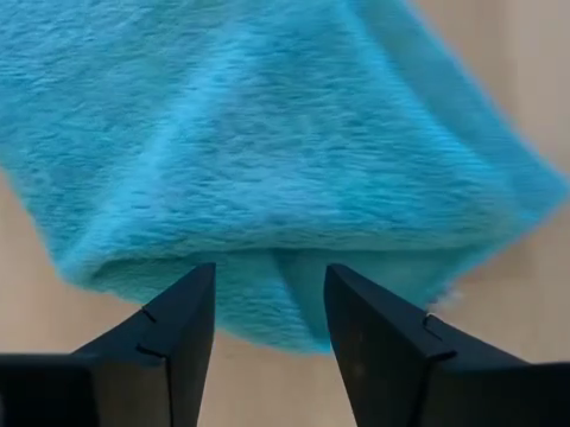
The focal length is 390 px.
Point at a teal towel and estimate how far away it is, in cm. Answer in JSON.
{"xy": [265, 136], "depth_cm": 12.7}
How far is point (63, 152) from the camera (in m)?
0.143
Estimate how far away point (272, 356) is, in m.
0.140
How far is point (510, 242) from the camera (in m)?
0.126
